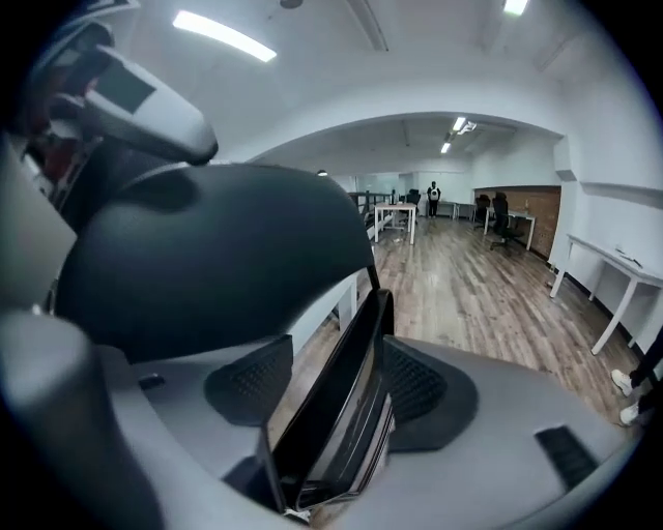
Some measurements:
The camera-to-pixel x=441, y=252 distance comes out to 2.42 m.
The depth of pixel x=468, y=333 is 0.88 m.
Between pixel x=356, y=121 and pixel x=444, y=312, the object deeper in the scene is pixel x=356, y=121.
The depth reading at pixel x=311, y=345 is 1.06 m.
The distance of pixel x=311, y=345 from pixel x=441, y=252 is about 2.59 m.
